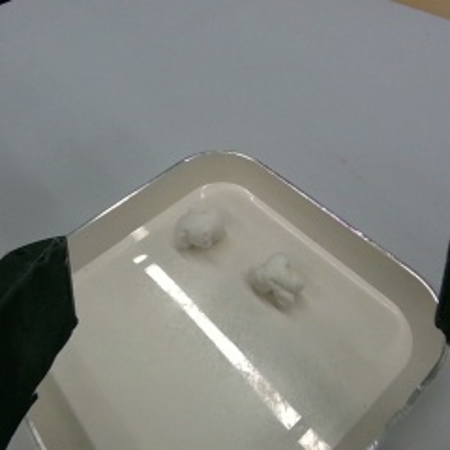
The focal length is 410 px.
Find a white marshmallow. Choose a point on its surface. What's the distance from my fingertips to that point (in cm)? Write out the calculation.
Where the fingertips would meet: at (249, 248), depth ≈ 11.2 cm
White marshmallow: at (199, 231), depth ≈ 18.9 cm
Ahead = object depth − fingertip depth = 18.9 − 11.2 = 7.7 cm
Right of the fingertips ≈ -1.7 cm
Down from the fingertips ≈ -0.3 cm
Total distance = √(ahead² + right² + down²) = √(7.7² + (-1.7)² + (-0.3)²) = 7.9 cm
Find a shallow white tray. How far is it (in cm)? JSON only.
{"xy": [195, 368], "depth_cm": 16.8}
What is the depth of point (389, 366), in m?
0.160
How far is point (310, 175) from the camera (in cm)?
23.0
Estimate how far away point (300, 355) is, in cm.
16.7
